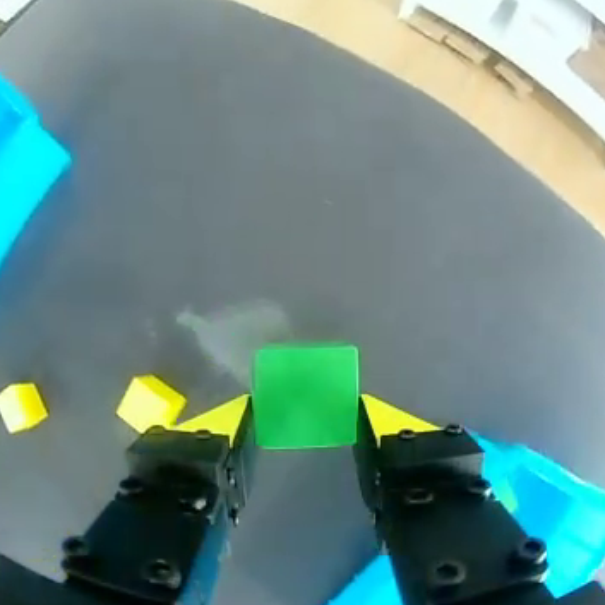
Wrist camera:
the green cube depth from viewpoint ... 9.2 cm.
the green cube - width ... 2.9 cm.
